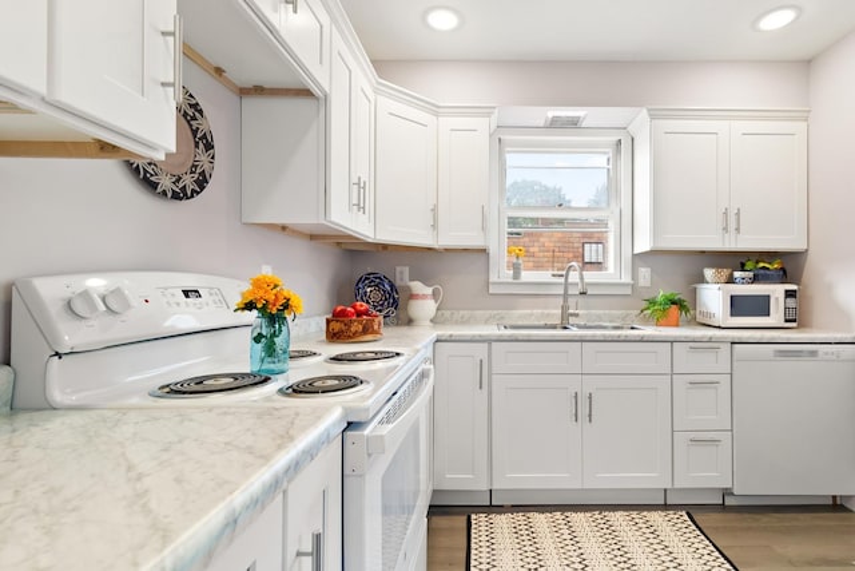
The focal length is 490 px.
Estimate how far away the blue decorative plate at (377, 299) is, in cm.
292.6
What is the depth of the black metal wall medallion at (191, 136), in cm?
147.1
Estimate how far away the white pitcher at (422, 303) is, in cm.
291.0
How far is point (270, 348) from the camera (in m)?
1.281
